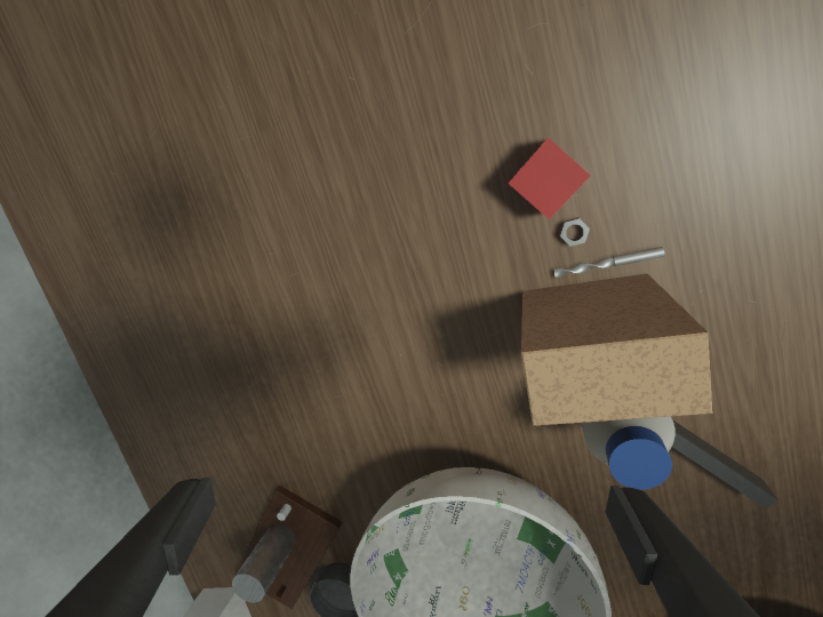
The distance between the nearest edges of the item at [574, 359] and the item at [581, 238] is 2.7 centimetres.
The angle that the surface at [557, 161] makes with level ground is 0°.
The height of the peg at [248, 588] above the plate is 5.8 centimetres.
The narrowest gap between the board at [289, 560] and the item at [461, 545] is 5.4 centimetres.
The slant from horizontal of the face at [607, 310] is 90°.
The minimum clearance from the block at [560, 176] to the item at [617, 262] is 3.7 centimetres.
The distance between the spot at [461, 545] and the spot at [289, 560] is 16.3 centimetres.
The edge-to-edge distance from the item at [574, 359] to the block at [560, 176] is 5.0 centimetres.
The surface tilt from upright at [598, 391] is 90°.
